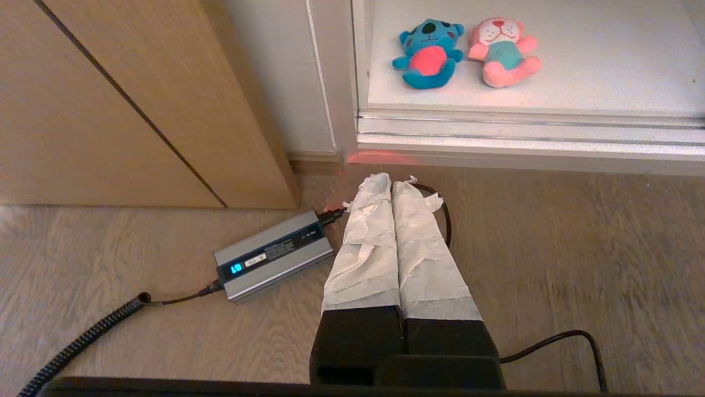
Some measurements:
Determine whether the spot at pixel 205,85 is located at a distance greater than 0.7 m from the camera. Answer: No
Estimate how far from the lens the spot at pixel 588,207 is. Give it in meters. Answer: 0.781 m
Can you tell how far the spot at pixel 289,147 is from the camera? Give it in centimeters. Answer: 78.6 cm
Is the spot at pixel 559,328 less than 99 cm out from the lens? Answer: Yes
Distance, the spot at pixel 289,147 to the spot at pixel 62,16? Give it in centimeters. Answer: 45.3 cm
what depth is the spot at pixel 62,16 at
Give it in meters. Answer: 0.368 m
